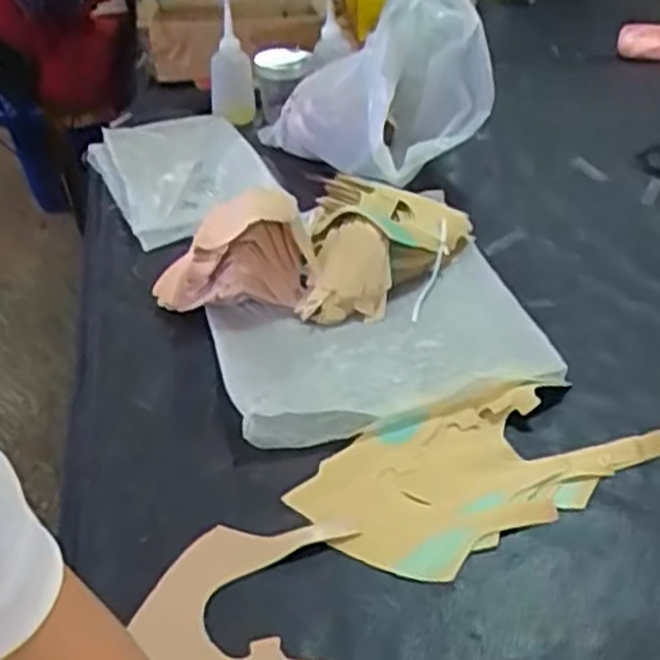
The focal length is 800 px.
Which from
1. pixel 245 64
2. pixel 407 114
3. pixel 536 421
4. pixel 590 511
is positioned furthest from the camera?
pixel 245 64

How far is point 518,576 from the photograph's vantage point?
0.55 metres

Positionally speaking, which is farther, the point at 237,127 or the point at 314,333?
the point at 237,127

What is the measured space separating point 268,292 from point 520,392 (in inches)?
10.80

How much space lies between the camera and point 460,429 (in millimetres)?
662

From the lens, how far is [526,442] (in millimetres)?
649

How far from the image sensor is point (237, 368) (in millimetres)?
716

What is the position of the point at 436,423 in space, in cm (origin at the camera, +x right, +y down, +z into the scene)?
(8.9, 7.9, 66.5)

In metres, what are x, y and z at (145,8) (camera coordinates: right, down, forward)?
(-0.407, -0.710, 1.821)

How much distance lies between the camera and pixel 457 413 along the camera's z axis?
2.188ft

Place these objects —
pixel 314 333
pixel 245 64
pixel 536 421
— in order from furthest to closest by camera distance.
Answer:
1. pixel 245 64
2. pixel 314 333
3. pixel 536 421

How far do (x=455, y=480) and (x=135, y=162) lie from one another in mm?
670

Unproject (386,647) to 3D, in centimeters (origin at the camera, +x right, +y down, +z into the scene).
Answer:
(3.6, 20.5, 50.9)

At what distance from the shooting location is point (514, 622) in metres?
0.52

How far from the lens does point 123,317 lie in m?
0.84

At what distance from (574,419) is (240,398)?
283 mm

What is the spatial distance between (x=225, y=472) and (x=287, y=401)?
3.00 inches

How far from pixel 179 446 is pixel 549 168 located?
2.011 ft

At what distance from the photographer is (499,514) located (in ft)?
1.92

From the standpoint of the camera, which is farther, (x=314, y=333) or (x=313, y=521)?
(x=314, y=333)

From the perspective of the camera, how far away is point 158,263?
898 millimetres

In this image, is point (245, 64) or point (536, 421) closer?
point (536, 421)

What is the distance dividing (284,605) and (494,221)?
54.9 cm
